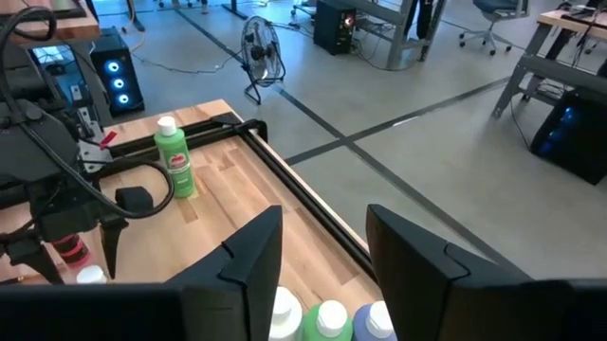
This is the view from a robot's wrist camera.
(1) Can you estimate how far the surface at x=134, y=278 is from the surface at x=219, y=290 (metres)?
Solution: 0.518 metres
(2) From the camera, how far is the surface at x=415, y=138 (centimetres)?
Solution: 241.1 centimetres
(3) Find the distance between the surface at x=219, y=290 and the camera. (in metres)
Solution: 0.045 metres
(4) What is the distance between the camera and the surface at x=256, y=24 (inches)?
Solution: 98.9 inches
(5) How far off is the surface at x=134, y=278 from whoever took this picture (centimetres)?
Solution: 47.4 centimetres
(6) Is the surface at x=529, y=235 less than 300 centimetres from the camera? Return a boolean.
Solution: true
